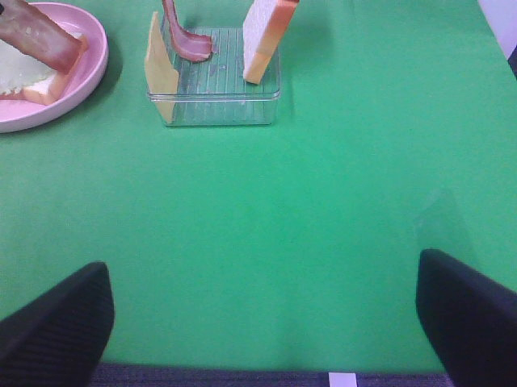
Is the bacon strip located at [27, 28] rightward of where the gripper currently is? no
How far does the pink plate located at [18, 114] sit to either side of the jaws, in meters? Just about 0.251 m left.
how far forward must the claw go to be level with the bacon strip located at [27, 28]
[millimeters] 349 mm forward.
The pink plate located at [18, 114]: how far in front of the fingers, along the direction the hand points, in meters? 0.339 m more.
